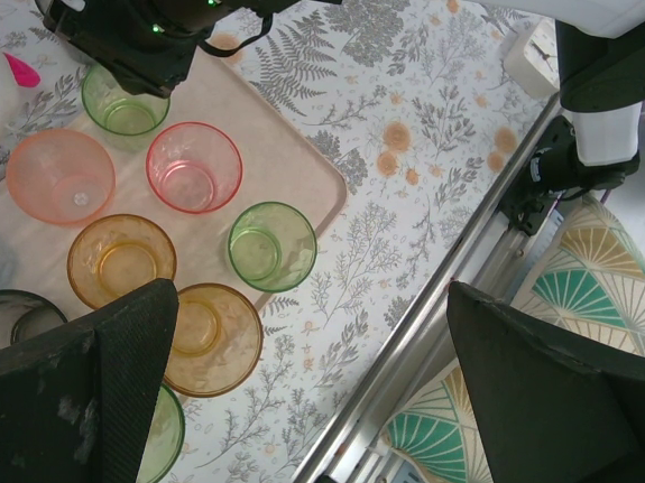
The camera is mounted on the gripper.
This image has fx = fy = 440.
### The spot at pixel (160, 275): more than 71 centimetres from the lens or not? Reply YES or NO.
NO

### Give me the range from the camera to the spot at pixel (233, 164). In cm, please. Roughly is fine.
41 centimetres

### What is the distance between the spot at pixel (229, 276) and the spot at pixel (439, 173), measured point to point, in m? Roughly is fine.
0.31 metres

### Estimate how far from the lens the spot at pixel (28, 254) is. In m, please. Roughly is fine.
0.40 metres

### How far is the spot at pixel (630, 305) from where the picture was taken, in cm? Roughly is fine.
49 centimetres

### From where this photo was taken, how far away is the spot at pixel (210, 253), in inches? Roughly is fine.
18 inches

